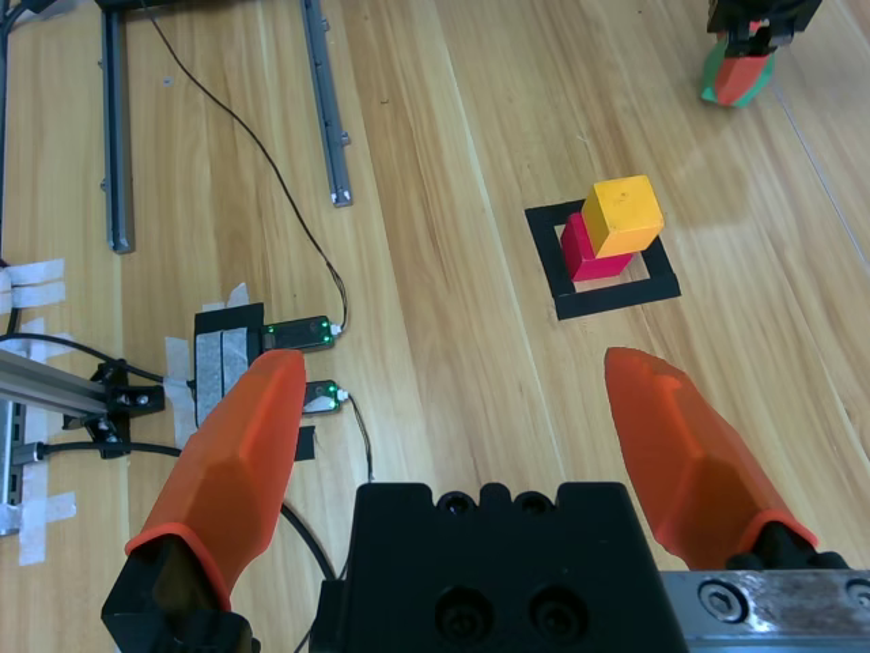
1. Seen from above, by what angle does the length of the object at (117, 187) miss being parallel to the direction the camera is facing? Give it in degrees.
9
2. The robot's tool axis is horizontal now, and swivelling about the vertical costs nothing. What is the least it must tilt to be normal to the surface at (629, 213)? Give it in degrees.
87
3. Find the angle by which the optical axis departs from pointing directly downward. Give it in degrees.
19
